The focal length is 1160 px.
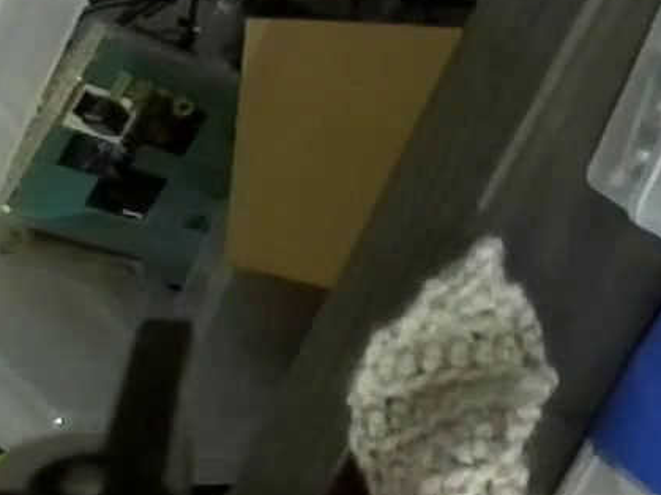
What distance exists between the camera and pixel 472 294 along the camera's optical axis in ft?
0.74

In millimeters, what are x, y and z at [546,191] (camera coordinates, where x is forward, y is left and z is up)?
(238, -44, 12)

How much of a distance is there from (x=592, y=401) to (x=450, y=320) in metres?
0.09

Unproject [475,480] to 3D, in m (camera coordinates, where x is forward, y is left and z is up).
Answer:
(0.217, -0.027, -0.043)

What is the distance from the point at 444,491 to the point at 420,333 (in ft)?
0.10

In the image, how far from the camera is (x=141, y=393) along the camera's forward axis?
0.13 m

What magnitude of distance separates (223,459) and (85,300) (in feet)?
0.30

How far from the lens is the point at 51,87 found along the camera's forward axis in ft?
1.29

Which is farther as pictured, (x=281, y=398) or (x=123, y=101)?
(x=123, y=101)

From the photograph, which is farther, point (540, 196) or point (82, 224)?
point (82, 224)

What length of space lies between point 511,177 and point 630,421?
9.5 centimetres

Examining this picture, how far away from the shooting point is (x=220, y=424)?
0.45m

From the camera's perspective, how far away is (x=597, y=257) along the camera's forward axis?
26.4 centimetres

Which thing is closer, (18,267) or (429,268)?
(429,268)

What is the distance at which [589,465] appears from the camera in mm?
305

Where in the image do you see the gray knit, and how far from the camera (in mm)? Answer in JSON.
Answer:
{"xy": [456, 413], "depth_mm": 227}

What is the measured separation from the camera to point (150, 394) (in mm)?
133

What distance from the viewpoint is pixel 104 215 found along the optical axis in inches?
18.80
